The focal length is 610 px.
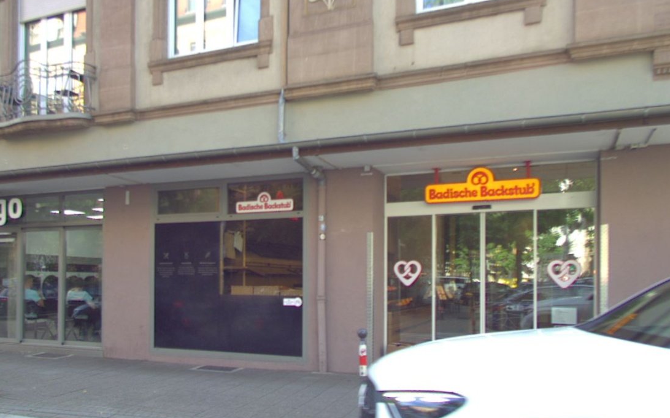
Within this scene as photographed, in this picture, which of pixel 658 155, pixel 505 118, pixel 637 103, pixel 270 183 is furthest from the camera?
pixel 270 183

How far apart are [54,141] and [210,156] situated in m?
4.31

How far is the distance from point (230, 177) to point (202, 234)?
100 cm

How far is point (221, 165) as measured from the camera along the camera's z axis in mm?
8859

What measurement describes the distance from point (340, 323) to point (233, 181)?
2764mm

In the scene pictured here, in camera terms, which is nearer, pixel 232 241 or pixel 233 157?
pixel 233 157

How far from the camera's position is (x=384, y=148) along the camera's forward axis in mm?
7989

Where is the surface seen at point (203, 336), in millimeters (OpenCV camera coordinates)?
(-2120, 1992, 9543)

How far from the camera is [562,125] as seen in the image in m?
7.24

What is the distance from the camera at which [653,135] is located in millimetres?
7628

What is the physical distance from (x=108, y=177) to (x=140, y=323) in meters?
2.44

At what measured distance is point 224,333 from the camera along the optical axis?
374 inches

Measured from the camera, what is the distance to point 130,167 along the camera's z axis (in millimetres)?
9101

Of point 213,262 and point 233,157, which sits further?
point 213,262

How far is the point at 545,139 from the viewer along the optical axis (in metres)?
7.77

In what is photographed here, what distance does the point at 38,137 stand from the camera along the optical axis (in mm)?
11268

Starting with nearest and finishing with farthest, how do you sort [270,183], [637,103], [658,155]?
[637,103]
[658,155]
[270,183]

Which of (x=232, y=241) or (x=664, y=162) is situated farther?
(x=232, y=241)

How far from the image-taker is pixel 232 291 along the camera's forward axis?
974 cm

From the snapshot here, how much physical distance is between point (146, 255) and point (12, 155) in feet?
12.7

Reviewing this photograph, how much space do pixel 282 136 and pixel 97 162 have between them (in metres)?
2.86

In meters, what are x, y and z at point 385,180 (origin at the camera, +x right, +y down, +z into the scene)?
(0.73, -0.41, 9.58)

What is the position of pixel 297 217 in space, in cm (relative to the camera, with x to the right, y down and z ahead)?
(-59, 14, 935)
